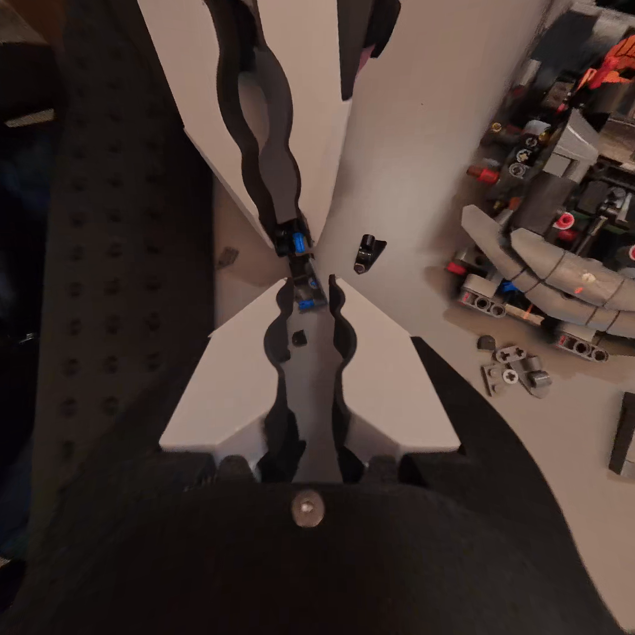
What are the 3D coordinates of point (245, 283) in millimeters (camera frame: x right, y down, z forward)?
(-45, -21, 176)

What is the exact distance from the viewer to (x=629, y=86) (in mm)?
126

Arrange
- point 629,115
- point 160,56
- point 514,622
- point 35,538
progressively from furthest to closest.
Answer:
point 35,538 > point 629,115 > point 160,56 > point 514,622

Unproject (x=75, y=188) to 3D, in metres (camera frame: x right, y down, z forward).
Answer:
(-0.146, -0.078, 0.168)

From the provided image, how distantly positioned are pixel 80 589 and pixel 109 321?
0.483 feet

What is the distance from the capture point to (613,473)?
5.94 inches

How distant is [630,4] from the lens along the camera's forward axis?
0.142m

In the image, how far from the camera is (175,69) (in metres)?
0.101

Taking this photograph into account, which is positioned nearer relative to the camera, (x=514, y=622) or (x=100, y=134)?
(x=514, y=622)

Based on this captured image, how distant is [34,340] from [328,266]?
0.698ft

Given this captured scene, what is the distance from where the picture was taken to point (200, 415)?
0.227 feet

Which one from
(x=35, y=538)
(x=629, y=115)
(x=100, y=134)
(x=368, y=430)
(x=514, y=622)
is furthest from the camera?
(x=100, y=134)

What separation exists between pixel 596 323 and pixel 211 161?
0.183 m

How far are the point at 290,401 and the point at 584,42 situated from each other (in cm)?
20.4

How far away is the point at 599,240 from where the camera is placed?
14.8cm

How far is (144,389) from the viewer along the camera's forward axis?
0.152 metres

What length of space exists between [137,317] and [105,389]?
0.041 metres

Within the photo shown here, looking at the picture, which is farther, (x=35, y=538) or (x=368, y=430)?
(x=35, y=538)

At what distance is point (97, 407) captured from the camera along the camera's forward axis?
15.3 centimetres

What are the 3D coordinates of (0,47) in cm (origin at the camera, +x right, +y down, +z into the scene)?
(-36.4, -30.9, 31.1)

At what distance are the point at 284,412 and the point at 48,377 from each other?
161mm

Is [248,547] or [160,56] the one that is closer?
[248,547]

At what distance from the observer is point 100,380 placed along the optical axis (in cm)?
15.4
